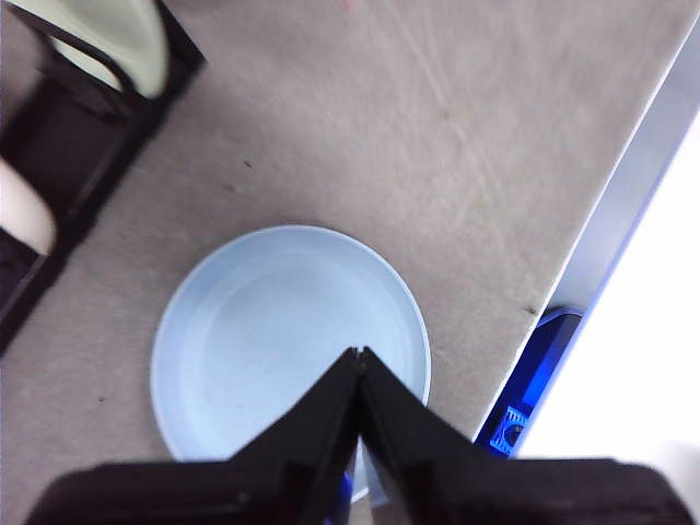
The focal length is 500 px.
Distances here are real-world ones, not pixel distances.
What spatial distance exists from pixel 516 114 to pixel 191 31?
0.947ft

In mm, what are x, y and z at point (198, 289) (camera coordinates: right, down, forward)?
(-120, 20, 375)

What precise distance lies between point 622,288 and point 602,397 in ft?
0.256

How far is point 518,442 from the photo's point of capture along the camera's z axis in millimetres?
349

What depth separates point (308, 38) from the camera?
0.422 m

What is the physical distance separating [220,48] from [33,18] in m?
0.139

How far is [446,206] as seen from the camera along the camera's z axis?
0.379 meters

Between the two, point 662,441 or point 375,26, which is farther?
point 375,26

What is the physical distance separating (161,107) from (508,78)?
28.3 cm

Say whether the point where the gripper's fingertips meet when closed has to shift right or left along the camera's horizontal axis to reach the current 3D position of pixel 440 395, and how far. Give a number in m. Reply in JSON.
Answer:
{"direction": "right", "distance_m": 0.057}

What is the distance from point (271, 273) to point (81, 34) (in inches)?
9.13

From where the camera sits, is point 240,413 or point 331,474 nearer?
point 331,474

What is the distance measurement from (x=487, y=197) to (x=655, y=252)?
0.404ft

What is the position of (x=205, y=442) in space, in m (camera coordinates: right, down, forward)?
(-0.110, 0.129, 0.359)

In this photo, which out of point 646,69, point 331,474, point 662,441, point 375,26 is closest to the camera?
point 331,474

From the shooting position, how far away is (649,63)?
0.376 meters

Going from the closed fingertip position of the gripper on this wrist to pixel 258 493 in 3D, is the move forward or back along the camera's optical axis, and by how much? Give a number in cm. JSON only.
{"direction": "back", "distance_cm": 7.0}

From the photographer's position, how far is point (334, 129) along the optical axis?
404mm

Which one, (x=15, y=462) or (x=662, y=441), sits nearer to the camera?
(x=662, y=441)

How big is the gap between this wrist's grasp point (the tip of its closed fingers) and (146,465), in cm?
7.1

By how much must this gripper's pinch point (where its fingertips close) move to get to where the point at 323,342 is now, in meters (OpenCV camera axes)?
(-0.027, 0.029, 0.243)

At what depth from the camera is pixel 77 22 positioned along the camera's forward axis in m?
0.387

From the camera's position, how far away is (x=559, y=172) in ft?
1.218

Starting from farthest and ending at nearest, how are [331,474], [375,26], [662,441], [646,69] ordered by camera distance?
1. [375,26]
2. [646,69]
3. [662,441]
4. [331,474]

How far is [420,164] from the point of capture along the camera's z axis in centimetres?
38.8

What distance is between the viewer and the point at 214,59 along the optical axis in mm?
431

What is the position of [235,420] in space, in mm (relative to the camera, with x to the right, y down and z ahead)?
(-89, 115, 364)
